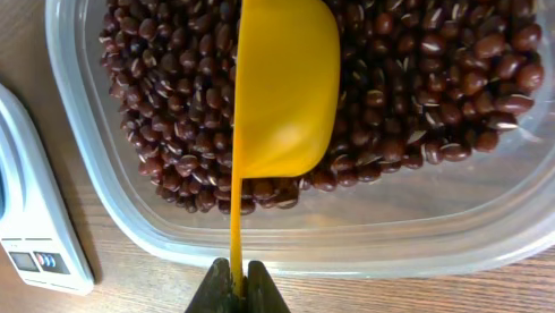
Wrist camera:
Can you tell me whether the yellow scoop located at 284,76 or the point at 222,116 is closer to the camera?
The yellow scoop located at 284,76.
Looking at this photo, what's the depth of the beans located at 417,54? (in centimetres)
About 11.4 centimetres.
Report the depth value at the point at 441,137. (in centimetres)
About 11.3 centimetres.
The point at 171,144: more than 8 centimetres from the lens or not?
Yes.
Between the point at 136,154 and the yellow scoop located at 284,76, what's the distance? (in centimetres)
About 7.5 centimetres.
